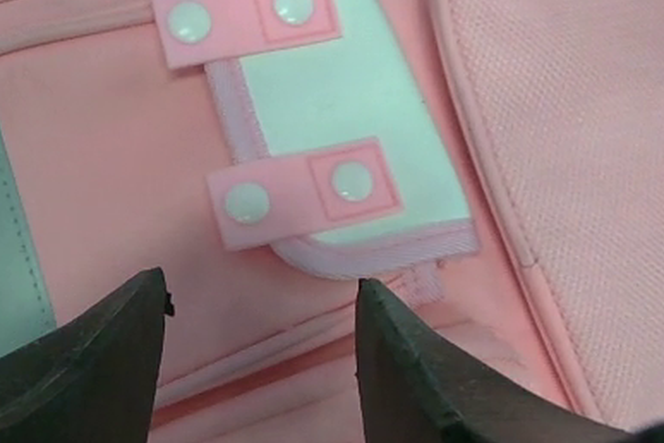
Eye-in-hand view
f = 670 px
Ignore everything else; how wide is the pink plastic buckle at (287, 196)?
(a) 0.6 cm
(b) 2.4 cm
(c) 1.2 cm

b

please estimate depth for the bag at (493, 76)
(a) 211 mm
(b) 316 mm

a

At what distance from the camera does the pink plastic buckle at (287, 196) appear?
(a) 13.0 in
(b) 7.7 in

b

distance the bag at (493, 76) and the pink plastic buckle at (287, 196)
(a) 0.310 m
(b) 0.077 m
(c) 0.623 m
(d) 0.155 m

b

